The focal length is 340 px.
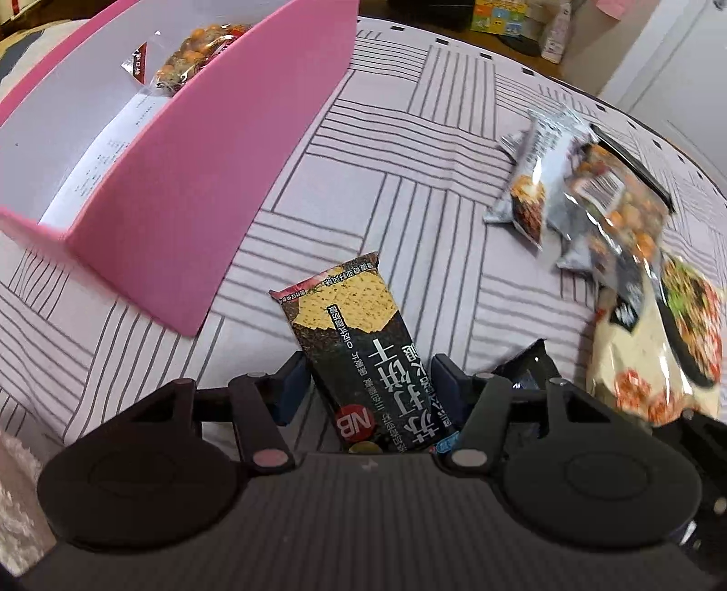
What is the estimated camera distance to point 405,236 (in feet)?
0.667

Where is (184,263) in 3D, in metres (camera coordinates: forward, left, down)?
(0.134, 0.081, -0.008)

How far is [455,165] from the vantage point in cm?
23.2

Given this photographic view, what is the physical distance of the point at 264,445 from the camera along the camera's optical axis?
6.5cm

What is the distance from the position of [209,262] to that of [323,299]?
6.2 cm

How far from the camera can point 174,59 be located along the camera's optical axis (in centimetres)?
22.9

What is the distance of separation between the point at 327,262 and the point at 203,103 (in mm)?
111

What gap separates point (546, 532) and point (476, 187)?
22.1cm

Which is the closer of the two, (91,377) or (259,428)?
(259,428)

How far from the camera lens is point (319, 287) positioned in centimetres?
15.9

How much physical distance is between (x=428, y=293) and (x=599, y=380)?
0.378 ft

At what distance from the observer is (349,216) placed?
0.674 feet

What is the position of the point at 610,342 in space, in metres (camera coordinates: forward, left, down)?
(0.157, -0.141, 0.035)

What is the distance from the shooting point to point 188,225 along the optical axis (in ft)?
0.423

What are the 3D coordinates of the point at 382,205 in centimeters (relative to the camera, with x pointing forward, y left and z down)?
(21.1, -0.9, -4.7)

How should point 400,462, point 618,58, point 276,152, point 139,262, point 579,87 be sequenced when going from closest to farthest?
point 400,462 → point 139,262 → point 276,152 → point 618,58 → point 579,87

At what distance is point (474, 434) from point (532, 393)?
0.101 ft

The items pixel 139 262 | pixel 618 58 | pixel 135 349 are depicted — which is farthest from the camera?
pixel 618 58

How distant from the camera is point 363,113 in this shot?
246 mm

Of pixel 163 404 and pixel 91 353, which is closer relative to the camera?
pixel 163 404

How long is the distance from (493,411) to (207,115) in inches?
5.51

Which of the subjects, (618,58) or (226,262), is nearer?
(226,262)

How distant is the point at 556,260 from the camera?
0.205 m
